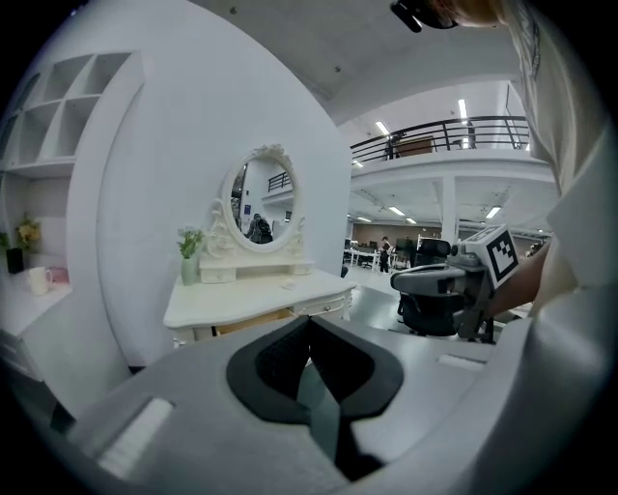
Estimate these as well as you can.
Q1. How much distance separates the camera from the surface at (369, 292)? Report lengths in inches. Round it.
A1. 126 inches

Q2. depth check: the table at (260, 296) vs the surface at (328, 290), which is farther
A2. the surface at (328, 290)

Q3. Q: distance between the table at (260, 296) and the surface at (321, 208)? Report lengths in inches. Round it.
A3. 36 inches

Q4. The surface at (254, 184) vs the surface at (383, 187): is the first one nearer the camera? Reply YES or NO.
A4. YES

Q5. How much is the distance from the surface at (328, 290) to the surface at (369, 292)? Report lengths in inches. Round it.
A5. 113 inches

